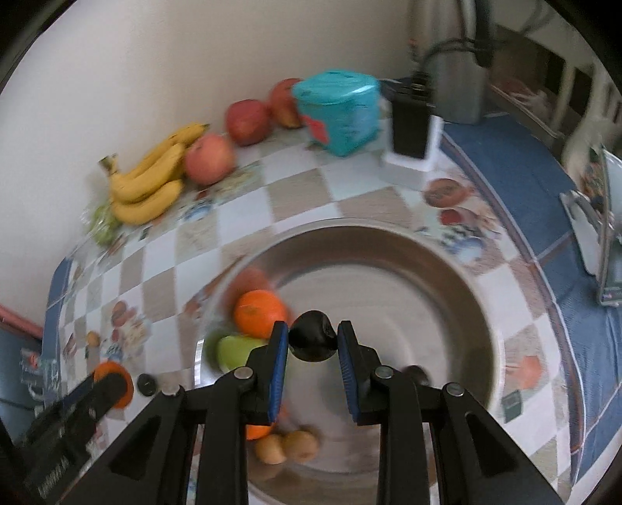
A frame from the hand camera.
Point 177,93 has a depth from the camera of 28cm.
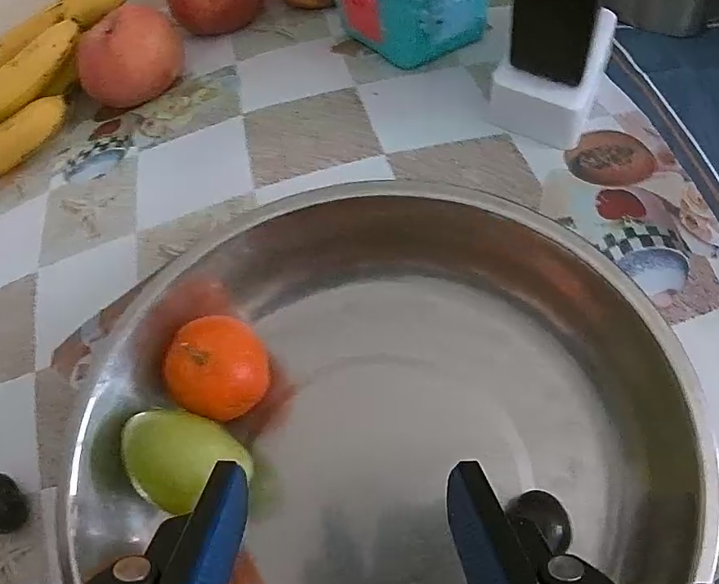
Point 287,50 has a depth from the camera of 31cm.
